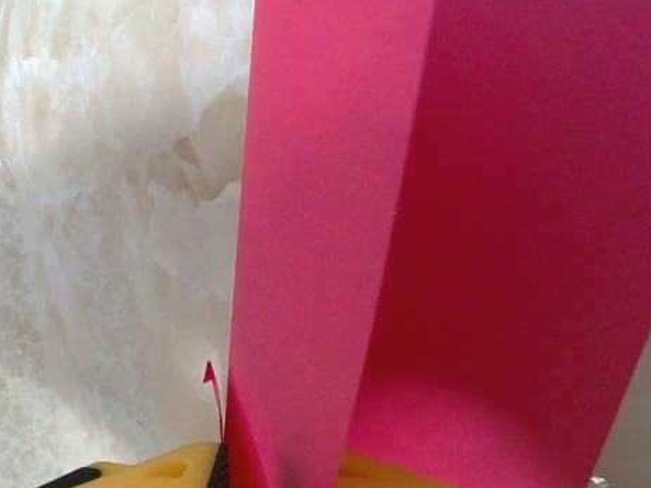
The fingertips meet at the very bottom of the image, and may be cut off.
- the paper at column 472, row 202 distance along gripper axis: 1.3 centimeters
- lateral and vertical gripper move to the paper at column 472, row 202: right 3.3 centimeters, up 4.3 centimeters
